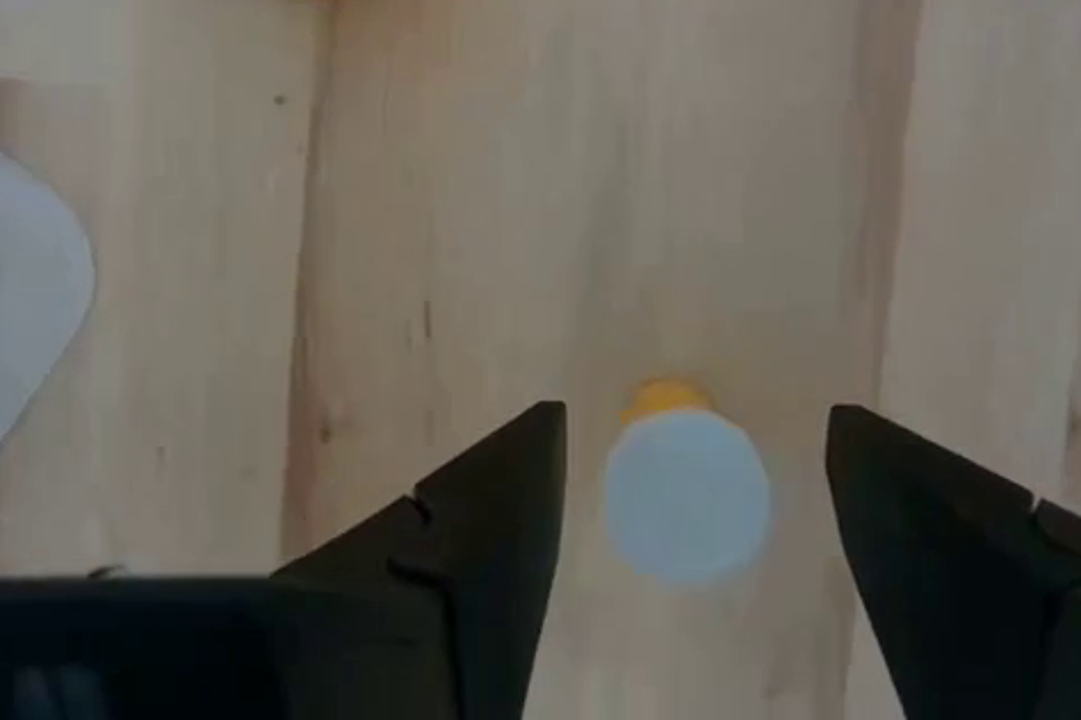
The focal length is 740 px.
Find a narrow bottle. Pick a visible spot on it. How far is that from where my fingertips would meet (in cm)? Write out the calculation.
Where the fingertips would meet: pixel (708, 447), depth ≈ 11.0 cm
Narrow bottle: pixel (683, 497), depth ≈ 12.1 cm
Ahead = object depth − fingertip depth = 12.1 − 11.0 = 1.1 cm
Right of the fingertips ≈ -0.3 cm
Down from the fingertips ≈ 1.0 cm
Straight-line distance = √(ahead² + right² + down²) = √(1.1² + (-0.3)² + 1.0²) = 1.5 cm
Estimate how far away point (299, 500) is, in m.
0.18
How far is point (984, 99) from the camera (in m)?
0.18
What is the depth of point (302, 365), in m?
0.18
